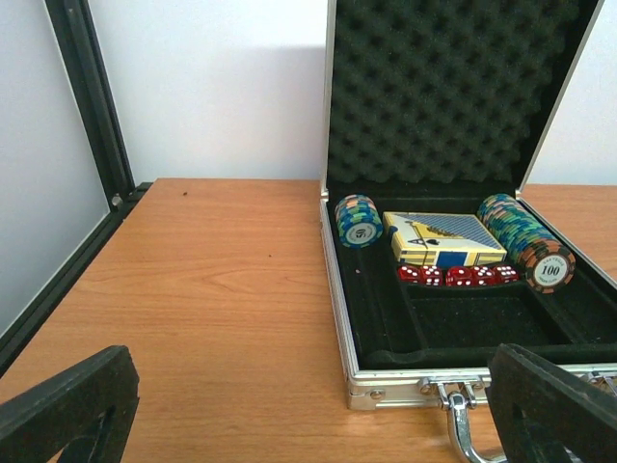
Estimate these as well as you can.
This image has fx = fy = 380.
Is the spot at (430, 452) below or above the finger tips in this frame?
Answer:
below
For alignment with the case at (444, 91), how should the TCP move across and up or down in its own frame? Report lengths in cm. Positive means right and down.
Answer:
(11.6, -4.7)
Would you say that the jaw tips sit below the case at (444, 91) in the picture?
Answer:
yes
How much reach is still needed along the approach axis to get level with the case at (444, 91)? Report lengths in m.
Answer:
0.277
